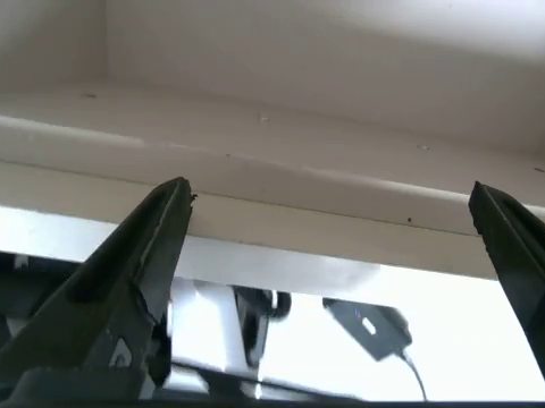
From the lens, the spot at [392, 285] is about 127 mm away.
The spot at [50, 32] lies at roughly 228 mm from the camera.
The spot at [344, 103] appears at a camera distance of 289 mm.
The depth of the spot at [57, 59] is 235 mm.
The spot at [145, 61] appears at a camera distance of 289 mm.
Given the spot at [101, 23] and the spot at [32, 39], the farther one from the lens is the spot at [101, 23].
The vector from the spot at [57, 59] to the spot at [344, 103] has a length of 194 mm.
As the crow flies, the spot at [145, 61] to the spot at [50, 32] is 70 mm.
